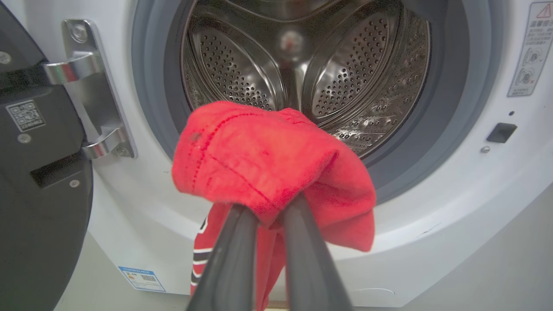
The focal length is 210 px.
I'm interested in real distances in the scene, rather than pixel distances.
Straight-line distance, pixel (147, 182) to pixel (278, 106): 44 cm.
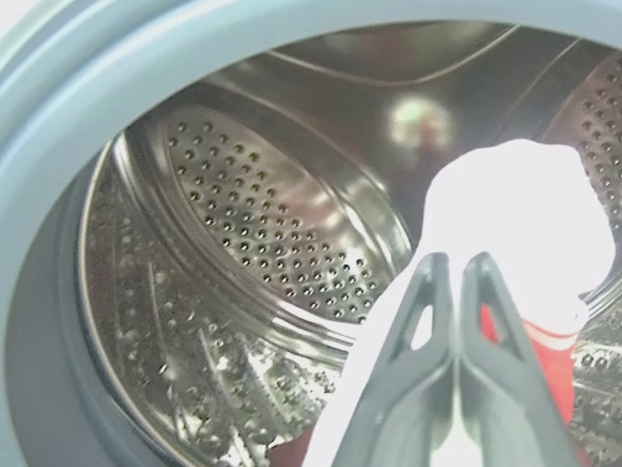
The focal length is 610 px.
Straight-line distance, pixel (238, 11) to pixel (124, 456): 21 cm.
